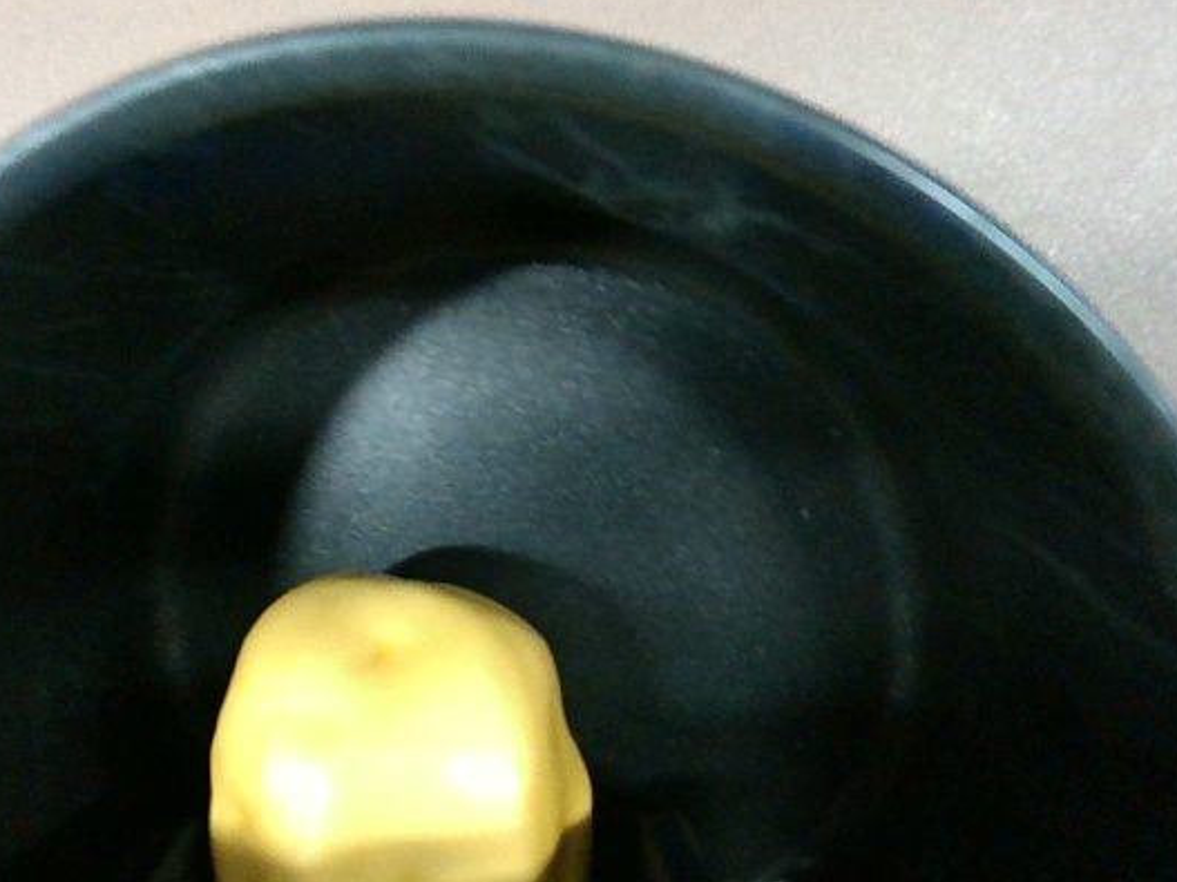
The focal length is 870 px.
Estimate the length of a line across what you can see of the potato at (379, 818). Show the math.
True span ≈ 6.0 cm
Edge pixels: (208, 818), (590, 818)
Span in the image = 590 - 208 = 382 px
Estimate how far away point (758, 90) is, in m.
0.069
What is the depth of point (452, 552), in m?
0.171
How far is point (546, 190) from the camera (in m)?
0.107
